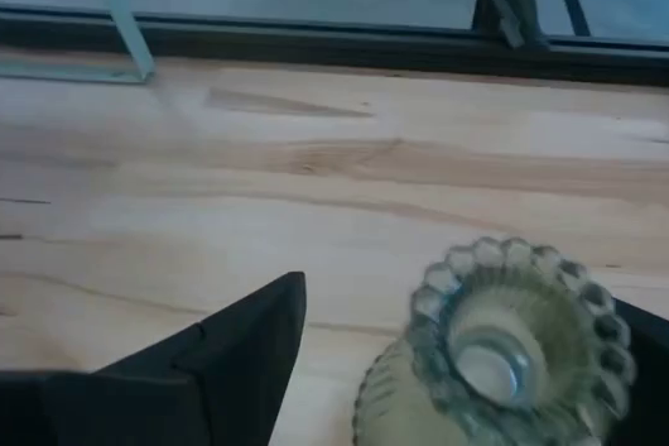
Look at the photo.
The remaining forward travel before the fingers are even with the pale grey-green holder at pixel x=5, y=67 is 19cm.
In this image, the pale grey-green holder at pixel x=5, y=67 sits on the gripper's left.
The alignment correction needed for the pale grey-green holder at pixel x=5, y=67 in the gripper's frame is 26cm to the left and 6cm up.
